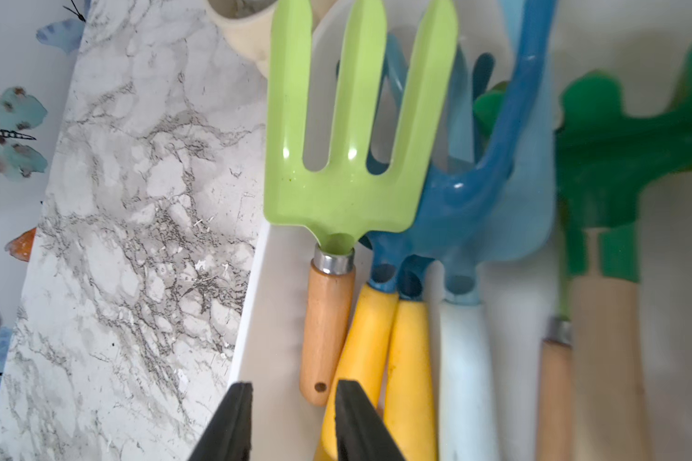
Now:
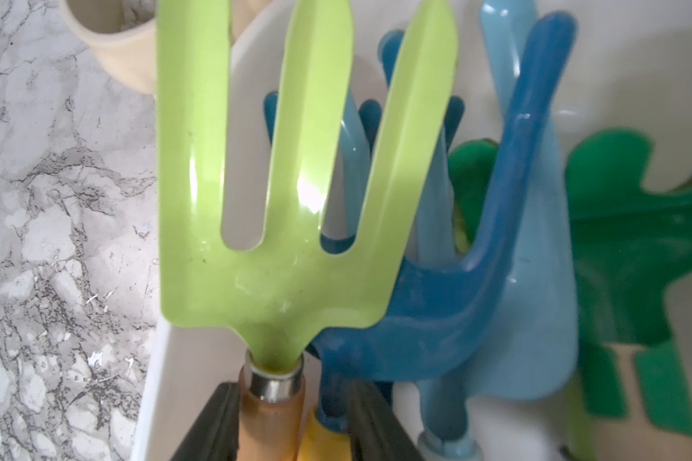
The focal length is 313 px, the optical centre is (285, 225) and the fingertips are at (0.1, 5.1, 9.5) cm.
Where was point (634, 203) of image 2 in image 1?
[626, 126]
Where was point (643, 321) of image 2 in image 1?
[615, 210]
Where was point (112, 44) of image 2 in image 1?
[238, 28]
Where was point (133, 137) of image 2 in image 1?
[230, 100]
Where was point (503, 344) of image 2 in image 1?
[502, 225]
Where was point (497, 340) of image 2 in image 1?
[498, 222]
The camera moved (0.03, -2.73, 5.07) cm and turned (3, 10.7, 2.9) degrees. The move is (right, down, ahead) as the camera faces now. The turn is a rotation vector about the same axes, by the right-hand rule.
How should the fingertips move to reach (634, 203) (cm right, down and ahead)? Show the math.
In image 1: (626, 126)
Lens distortion: small
Without the rotation = (626, 126) rotated by (-3, -10.7, -2.9) degrees = (511, 145)
Shift in x = 511 - 634 = -123 px
Pixels from centre = 511 - 285 = 226 px
Depth = (focal length × move right - pixels from centre × move ahead) / shift = (313 × 0.03 - 226 × 5.07) / (-123) = (9.39 - 1145.82) / (-123) = -1136.43 / (-123) = 9.2 cm
Right of the camera = (x - centre x) × depth / focal length = (634 - 285) × 9.2 / 313 = 10.3 cm
Down from the camera = (y - centre y) × depth / focal length = (203 - 225) × 9.2 / 313 = -0.6 cm
Offset = (right, down, depth) - fingertips = (10.3, -0.6, 9.2) - (0.1, 5.1, 9.5) = (10.2, -5.7, -0.3) cm
Would the fingertips close on that exact spot? no
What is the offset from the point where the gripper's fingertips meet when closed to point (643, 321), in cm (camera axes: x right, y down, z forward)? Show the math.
In image 1: (615, 210)
Lens distortion: small
Without the rotation = (615, 210) rotated by (-3, -10.7, -2.9) degrees = (510, 215)
Shift in x = 510 - 643 = -133 px
Pixels from centre = 510 - 285 = 225 px
Depth = (focal length × move right - pixels from centre × move ahead) / shift = (313 × 0.03 - 225 × 5.07) / (-133) = (9.39 - 1140.75) / (-133) = -1131.36 / (-133) = 8.5 cm
Right of the camera = (x - centre x) × depth / focal length = (643 - 285) × 8.5 / 313 = 9.7 cm
Down from the camera = (y - centre y) × depth / focal length = (321 - 225) × 8.5 / 313 = 2.6 cm
Offset = (right, down, depth) - fingertips = (9.7, 2.6, 8.5) - (0.1, 5.1, 9.5) = (9.6, -2.5, -1.0) cm
Would the fingertips close on that exact spot? no
